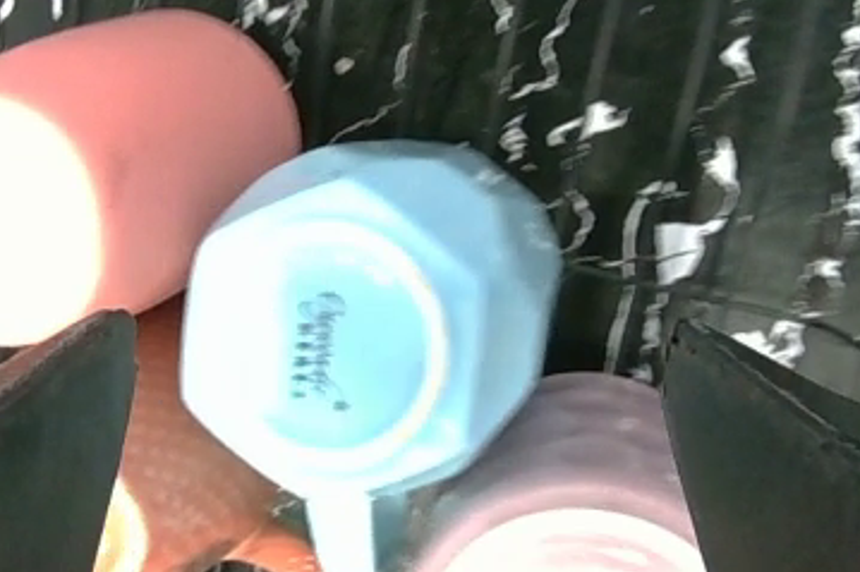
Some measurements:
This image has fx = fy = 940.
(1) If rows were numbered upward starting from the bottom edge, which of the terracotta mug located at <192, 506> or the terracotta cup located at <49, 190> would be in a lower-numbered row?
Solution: the terracotta mug
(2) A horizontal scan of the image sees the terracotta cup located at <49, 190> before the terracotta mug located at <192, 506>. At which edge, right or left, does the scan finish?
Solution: right
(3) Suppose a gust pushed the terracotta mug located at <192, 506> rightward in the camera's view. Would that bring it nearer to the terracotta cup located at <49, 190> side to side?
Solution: no
